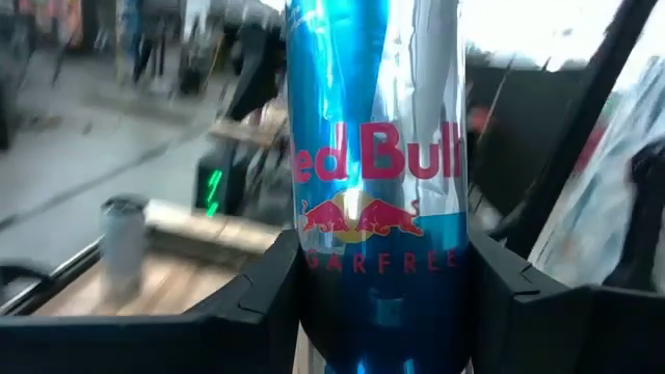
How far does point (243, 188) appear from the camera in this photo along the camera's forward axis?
2429mm

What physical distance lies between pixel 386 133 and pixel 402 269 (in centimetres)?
3.2

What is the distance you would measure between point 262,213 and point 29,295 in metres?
2.024

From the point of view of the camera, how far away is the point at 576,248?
2.376 metres

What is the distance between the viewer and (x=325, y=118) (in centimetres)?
8.2

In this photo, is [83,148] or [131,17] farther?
[131,17]

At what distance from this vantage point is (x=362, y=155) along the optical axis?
0.259 ft

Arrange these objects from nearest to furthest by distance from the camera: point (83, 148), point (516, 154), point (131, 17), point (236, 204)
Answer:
point (236, 204) < point (83, 148) < point (516, 154) < point (131, 17)

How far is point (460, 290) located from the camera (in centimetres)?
7.3

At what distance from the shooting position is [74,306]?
19.23 inches

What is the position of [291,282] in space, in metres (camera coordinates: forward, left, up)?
(0.070, 0.009, -0.019)

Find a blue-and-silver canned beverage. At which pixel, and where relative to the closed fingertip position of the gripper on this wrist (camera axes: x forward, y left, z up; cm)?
(373, 187), offset (-3.1, 0.1, 2.0)

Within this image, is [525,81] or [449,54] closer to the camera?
[449,54]

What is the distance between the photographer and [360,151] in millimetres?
79

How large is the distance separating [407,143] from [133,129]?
4509 mm

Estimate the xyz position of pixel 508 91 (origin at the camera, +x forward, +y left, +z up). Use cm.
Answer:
(386.8, -201.4, 113.2)

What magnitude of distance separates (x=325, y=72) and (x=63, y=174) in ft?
10.780

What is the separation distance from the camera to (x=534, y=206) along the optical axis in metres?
0.573
